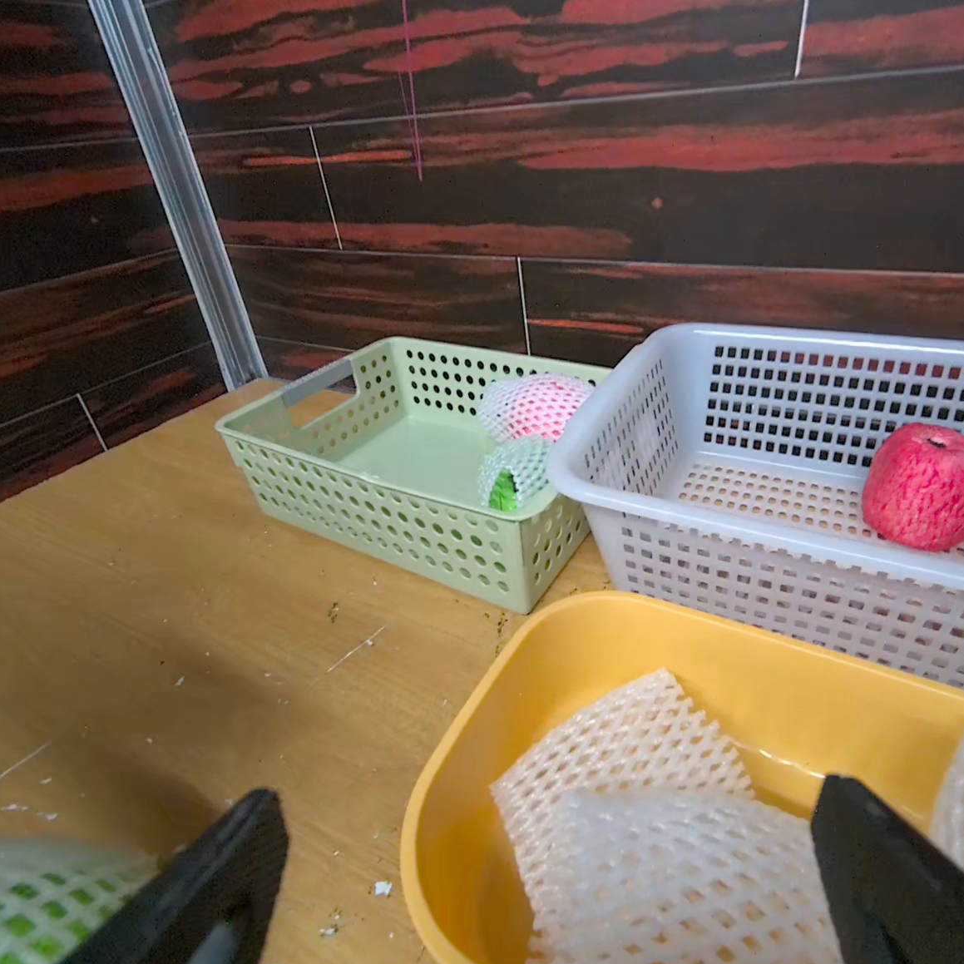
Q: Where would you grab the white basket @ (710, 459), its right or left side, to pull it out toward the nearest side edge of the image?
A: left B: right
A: B: right
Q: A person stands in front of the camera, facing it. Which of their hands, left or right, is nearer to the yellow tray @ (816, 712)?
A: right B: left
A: B: left
